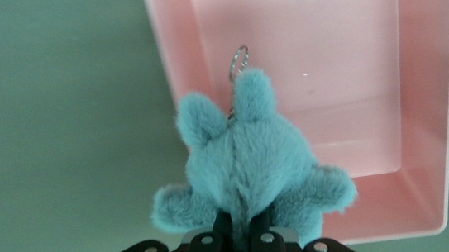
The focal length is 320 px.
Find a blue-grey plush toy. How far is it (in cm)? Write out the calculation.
Position in the image: (251, 161)
Endpoints: (172, 231), (297, 129)
Span in the image = √((297 - 172)² + (231 - 129)²) = 161 px
True span ≈ 7.7 cm
Distance from the camera = focal length · true span / span in the image = 320 · 7.7 / 161 = 15.3 cm
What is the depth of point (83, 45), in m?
0.364
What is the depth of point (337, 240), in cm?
33.9
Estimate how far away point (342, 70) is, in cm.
36.8
